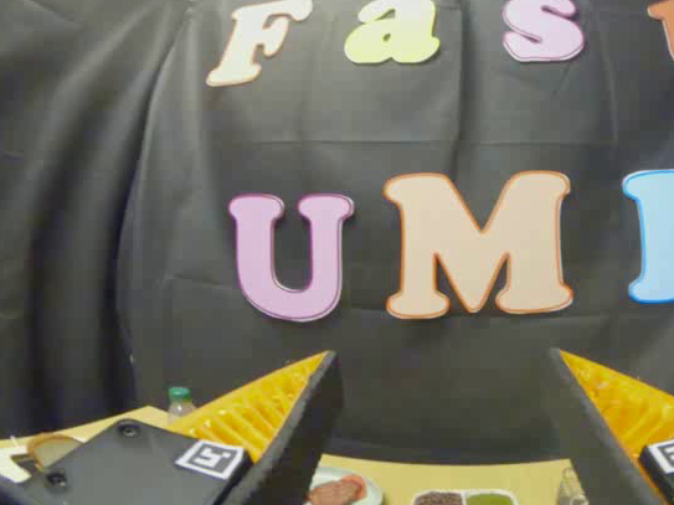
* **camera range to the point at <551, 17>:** 0.684 m
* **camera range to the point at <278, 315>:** 0.881 m
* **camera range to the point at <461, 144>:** 0.752 m
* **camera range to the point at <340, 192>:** 0.846 m
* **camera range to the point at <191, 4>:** 1.148 m
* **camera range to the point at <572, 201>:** 0.662 m
